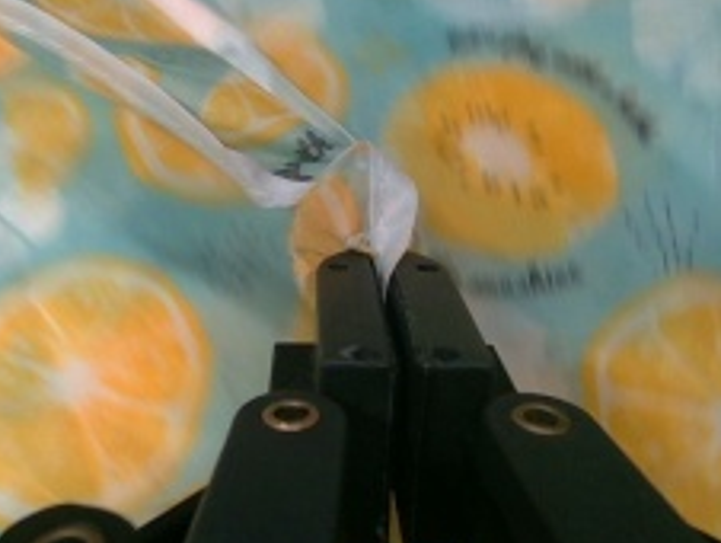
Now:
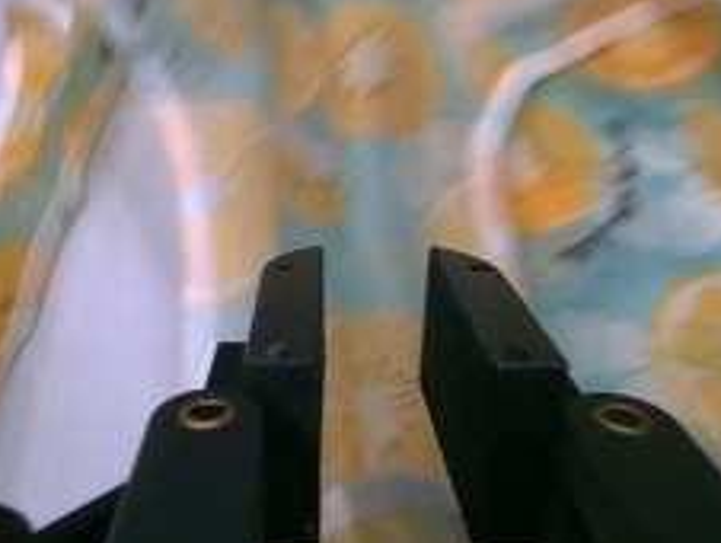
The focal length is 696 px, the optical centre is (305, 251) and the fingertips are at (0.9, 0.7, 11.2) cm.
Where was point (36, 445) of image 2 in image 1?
out of view
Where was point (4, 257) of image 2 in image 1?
out of view
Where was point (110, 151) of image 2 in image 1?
out of view
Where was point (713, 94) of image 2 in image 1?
[37, 74]
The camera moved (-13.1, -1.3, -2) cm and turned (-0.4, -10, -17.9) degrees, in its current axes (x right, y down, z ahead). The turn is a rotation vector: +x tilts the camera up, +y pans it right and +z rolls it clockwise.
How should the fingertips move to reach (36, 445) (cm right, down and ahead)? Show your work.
Same point in image 1: out of view, so can't triangulate
Depth by eye ≈ 15.9 cm
Right of the camera = (x - centre x) · depth / focal length = (36 - 305) · 15.9 / 696 = -6.1 cm
Down from the camera = (y - centre y) · depth / focal length = (445 - 251) · 15.9 / 696 = 4.4 cm
From the fingertips = (right, down, depth) - fingertips = (-6.1, 4.4, 15.9) - (0.9, 0.7, 11.2) = (-7.0, 3.7, 4.7) cm
Between the fingers? no
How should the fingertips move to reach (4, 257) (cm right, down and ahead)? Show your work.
Same point in image 1: out of view, so can't triangulate
Depth by eye ≈ 18.1 cm
Right of the camera = (x - centre x) · depth / focal length = (4 - 305) · 18.1 / 696 = -7.8 cm
Down from the camera = (y - centre y) · depth / focal length = (257 - 251) · 18.1 / 696 = 0.2 cm
From the fingertips = (right, down, depth) - fingertips = (-7.8, 0.2, 18.1) - (0.9, 0.7, 11.2) = (-8.7, -0.5, 6.9) cm
Between the fingers? no
